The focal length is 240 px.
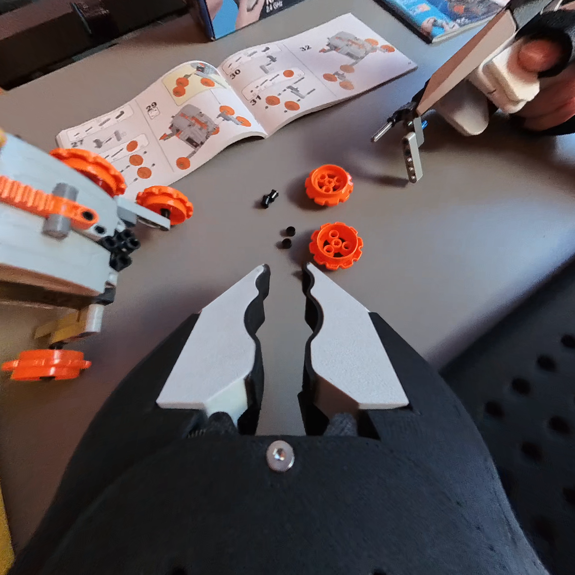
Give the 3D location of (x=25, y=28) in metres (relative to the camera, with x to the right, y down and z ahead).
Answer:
(-0.353, -0.348, 0.324)

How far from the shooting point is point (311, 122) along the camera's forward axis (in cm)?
24.2

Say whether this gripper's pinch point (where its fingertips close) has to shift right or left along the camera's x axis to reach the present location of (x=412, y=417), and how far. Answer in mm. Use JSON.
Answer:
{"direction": "right", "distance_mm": 32}

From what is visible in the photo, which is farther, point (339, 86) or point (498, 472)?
point (339, 86)

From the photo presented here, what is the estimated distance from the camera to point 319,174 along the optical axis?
8.10 inches

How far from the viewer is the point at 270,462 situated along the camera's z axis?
51 millimetres

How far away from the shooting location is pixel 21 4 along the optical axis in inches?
40.07

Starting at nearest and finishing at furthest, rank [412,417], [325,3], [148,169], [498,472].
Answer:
[412,417], [498,472], [148,169], [325,3]

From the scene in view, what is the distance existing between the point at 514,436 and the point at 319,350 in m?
0.13

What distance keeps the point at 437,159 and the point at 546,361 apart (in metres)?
0.18

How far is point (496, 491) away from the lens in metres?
0.05

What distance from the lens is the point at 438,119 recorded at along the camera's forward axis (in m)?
0.23

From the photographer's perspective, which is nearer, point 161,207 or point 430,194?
point 161,207

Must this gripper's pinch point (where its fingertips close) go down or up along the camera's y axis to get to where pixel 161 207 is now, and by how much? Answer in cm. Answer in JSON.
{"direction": "up", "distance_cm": 4.7}

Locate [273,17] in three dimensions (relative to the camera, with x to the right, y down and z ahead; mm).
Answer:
(-18, -341, 305)

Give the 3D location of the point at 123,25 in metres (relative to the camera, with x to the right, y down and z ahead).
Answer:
(-0.215, -0.345, 0.317)

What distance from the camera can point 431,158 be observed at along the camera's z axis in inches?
8.63

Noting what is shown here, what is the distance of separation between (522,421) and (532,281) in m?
0.10

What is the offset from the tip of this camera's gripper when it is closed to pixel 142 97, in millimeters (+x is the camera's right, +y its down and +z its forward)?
(-154, -188, 104)

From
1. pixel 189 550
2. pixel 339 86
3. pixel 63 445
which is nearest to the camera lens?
pixel 189 550

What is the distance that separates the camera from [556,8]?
0.535ft

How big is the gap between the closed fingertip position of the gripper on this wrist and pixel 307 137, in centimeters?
15.7

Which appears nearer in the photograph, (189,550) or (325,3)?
(189,550)

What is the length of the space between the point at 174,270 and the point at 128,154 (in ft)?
0.46

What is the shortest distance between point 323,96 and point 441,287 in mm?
219

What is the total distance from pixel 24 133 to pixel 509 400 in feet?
1.57

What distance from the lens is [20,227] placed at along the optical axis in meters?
0.09
